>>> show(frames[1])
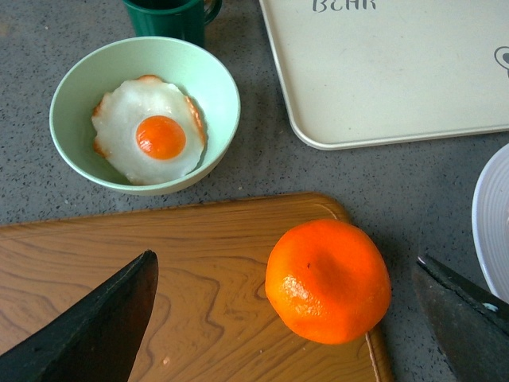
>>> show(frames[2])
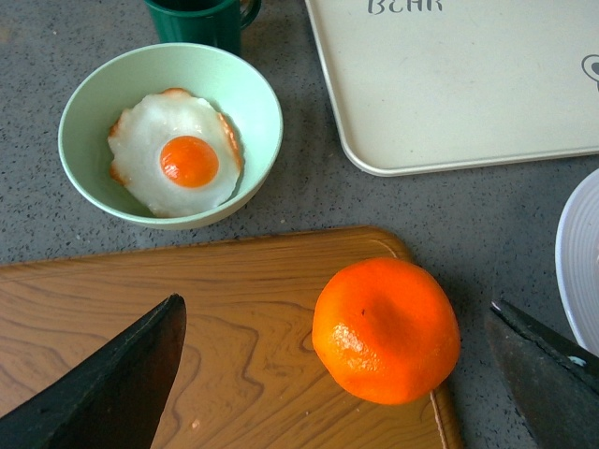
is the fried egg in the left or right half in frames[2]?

left

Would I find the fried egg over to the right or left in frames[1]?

left

